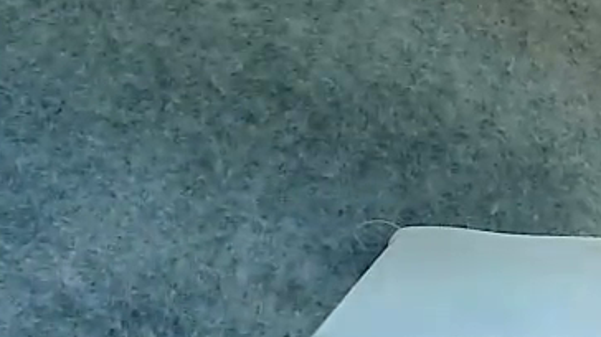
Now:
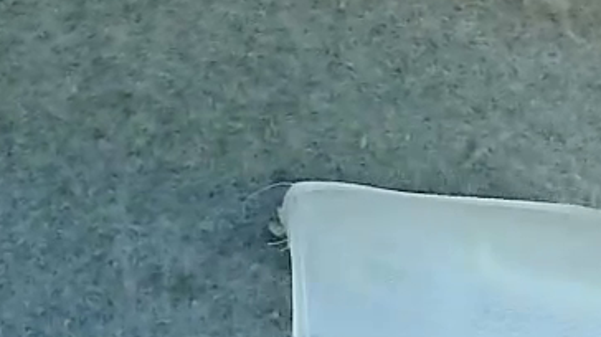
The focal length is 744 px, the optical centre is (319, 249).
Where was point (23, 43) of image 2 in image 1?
[204, 6]
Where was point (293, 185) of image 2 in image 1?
[412, 227]
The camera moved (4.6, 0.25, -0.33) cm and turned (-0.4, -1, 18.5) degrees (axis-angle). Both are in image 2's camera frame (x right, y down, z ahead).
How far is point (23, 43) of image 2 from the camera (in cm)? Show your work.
Match in image 1: (204, 6)
Lens distortion: small
Without the rotation = (204, 6) rotated by (0.4, 1, -18.5) degrees = (145, 48)
Disparity in x = 145 - 23 = 122 px
Pixels from centre = 145 - 319 = -174 px
Depth = (focal length × move right - pixels from centre × move ahead) / disparity = (744 × 4.6 - (-174) × (-0.33)) / 122 = (3422.4 - 57.42) / 122 = 3364.98 / 122 = 27.6 cm
